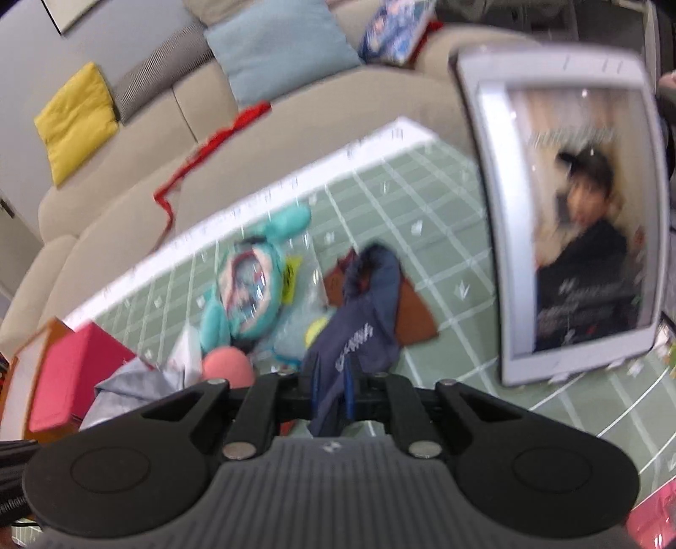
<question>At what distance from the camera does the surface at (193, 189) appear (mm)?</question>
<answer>673</answer>
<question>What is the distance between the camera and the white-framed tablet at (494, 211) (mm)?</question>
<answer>149</answer>
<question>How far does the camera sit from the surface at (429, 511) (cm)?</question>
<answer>3.9</answer>
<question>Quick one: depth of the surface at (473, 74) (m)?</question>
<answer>0.124</answer>
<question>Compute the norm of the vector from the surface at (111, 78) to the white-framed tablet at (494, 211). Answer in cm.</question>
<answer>155.7</answer>
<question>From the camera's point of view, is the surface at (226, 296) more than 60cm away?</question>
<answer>no</answer>
